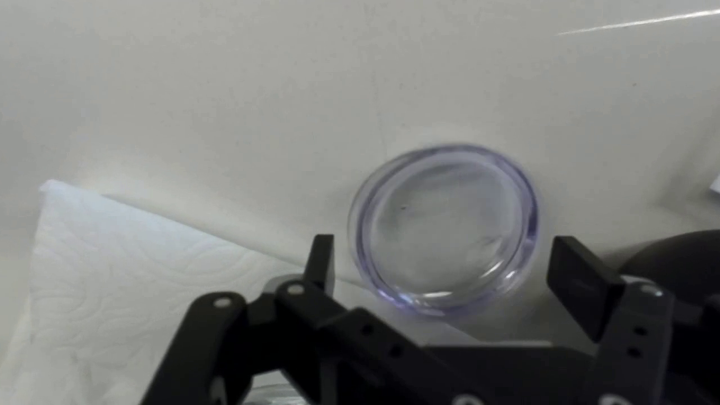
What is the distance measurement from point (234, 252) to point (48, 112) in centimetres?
9.3

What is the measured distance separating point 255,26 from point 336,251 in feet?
0.32

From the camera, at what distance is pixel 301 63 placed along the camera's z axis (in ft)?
0.53

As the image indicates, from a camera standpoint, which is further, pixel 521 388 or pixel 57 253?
pixel 57 253

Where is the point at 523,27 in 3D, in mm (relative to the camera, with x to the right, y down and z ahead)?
(61, -68, 157)

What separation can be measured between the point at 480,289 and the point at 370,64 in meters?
0.11

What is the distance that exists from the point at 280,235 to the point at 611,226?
5.82 inches

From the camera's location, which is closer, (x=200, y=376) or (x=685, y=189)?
(x=200, y=376)

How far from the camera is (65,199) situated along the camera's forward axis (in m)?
0.16

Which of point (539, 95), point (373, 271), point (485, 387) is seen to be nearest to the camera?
point (485, 387)

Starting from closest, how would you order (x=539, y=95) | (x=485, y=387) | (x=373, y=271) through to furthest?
(x=485, y=387) → (x=539, y=95) → (x=373, y=271)

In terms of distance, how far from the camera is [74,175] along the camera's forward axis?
17.5cm

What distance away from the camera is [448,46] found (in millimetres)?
160

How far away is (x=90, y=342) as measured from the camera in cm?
19.6

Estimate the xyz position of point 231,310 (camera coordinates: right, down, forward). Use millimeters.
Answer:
(-33, 27, 105)

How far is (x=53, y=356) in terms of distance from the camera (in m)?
0.20

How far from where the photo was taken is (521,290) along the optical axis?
195 mm

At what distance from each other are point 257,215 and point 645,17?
17.3 cm

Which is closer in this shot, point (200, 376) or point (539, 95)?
point (200, 376)

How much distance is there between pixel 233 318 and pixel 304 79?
3.91 inches

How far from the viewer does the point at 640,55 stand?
0.528ft

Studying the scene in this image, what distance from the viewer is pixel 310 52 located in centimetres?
16.0

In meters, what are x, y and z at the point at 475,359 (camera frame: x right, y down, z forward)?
(0.025, 0.034, 0.091)
